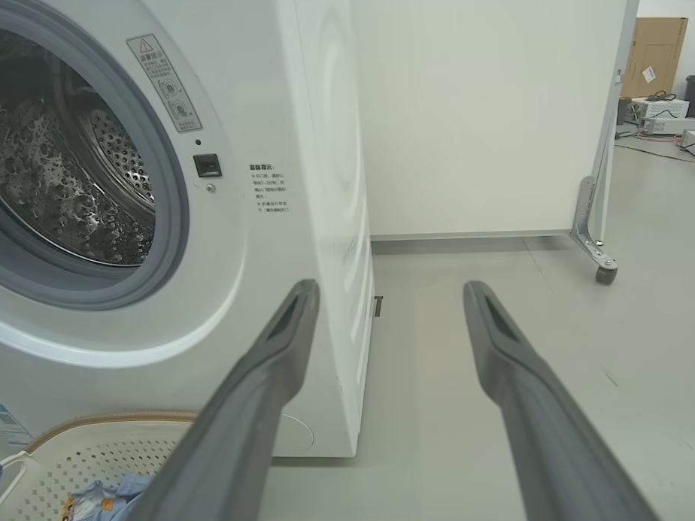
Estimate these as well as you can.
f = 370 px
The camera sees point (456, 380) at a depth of 65.6 cm.
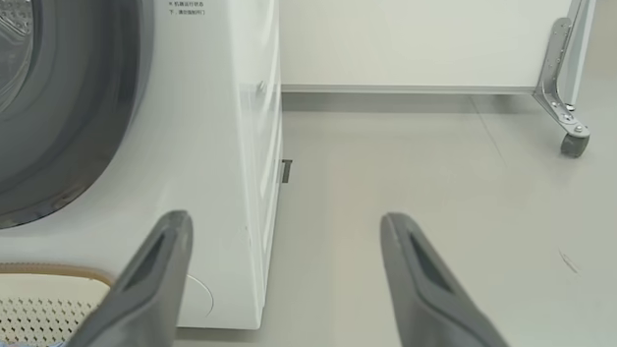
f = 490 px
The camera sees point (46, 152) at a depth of 37.5 cm.
